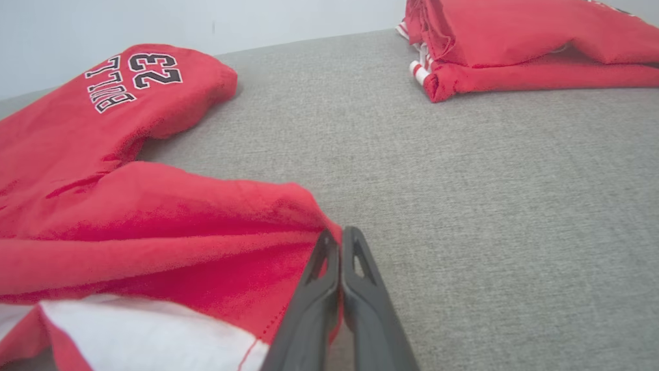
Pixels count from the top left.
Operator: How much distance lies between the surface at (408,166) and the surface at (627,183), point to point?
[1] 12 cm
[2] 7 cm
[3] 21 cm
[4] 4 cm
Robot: 1
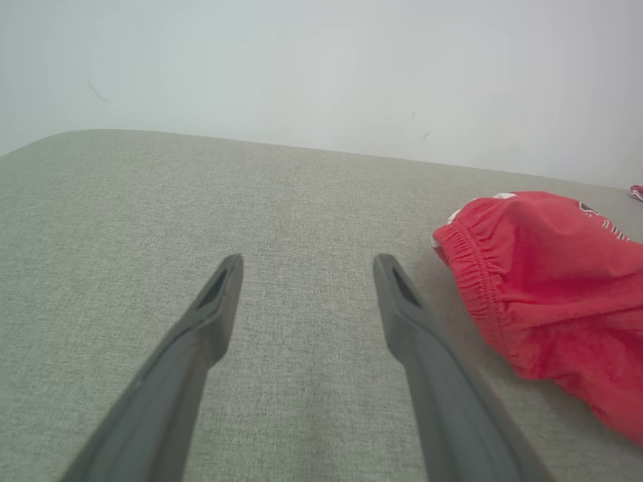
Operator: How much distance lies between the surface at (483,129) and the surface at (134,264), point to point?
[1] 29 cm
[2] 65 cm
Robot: 2
